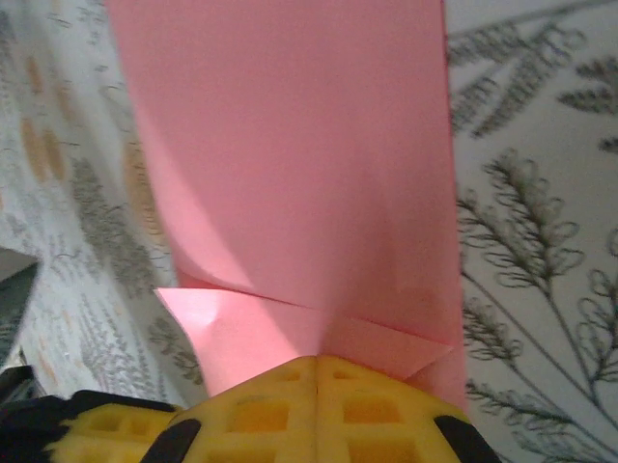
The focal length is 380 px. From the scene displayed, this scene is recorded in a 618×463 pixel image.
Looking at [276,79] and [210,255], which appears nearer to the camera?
[276,79]

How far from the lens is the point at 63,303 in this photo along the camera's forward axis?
28.4 cm

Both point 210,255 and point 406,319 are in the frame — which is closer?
point 406,319

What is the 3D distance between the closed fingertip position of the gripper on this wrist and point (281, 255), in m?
0.03

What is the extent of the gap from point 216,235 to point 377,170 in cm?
5.9

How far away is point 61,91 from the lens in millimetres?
171

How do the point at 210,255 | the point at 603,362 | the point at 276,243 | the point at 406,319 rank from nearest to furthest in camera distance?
the point at 603,362 → the point at 406,319 → the point at 276,243 → the point at 210,255

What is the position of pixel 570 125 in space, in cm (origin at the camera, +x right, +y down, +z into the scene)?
(3.4, -1.4, 4.9)

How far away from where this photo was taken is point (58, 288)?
0.28 m

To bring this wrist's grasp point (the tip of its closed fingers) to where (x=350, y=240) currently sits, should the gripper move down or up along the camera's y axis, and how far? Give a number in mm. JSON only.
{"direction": "up", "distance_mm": 34}

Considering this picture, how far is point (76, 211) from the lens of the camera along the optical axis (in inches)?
7.91

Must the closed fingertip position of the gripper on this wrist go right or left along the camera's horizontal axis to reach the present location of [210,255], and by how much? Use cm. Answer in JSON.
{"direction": "left", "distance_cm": 3.3}

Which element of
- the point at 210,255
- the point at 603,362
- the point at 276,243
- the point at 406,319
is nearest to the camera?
the point at 603,362

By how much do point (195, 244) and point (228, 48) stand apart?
0.06 meters

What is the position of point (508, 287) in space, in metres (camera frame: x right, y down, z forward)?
(0.032, 0.009, 0.060)

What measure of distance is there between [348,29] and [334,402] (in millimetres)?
67

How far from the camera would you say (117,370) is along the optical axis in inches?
9.07

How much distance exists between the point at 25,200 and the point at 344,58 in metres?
0.30

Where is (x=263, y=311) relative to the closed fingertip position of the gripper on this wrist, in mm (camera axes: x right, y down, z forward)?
(-15, -13, 12)

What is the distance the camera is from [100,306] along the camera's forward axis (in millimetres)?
217

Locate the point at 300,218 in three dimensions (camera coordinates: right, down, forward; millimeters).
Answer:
(-3, -3, 87)

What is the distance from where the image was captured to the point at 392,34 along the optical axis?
62mm

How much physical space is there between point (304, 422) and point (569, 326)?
44 millimetres

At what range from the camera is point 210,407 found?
0.07 meters

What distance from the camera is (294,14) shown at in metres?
0.07

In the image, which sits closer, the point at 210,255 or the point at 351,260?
the point at 351,260

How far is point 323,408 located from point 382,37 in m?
0.07
